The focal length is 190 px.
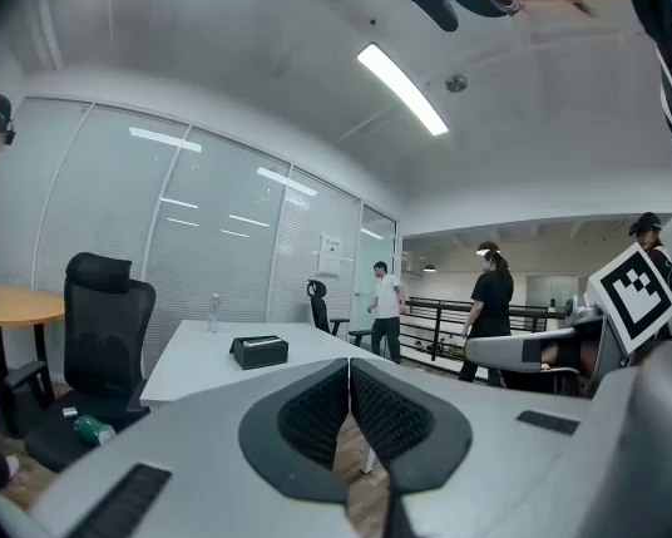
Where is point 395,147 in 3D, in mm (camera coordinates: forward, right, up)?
(2845, 1009, 2111)

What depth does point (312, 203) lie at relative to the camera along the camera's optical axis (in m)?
2.087

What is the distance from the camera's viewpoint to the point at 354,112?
6.934 ft

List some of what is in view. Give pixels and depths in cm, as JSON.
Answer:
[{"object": "small dark box", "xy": [258, 350], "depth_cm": 69.2}]

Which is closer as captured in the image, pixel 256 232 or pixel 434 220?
pixel 256 232

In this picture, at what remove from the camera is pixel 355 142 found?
8.269 ft

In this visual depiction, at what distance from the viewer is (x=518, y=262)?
3.194m

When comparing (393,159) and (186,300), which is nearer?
(186,300)

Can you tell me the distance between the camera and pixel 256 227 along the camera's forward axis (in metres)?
1.702

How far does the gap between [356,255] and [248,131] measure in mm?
1924

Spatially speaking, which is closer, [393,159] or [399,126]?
[399,126]

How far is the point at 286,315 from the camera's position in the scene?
1.864 metres

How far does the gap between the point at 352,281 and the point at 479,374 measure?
86.98 inches

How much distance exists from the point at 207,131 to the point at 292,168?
3.111ft

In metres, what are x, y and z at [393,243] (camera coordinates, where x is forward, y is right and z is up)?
(3.058, 0.952, 0.423)

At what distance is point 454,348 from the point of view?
284.2 cm

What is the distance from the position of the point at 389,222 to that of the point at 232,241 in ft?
7.727

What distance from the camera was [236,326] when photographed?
121.0 centimetres
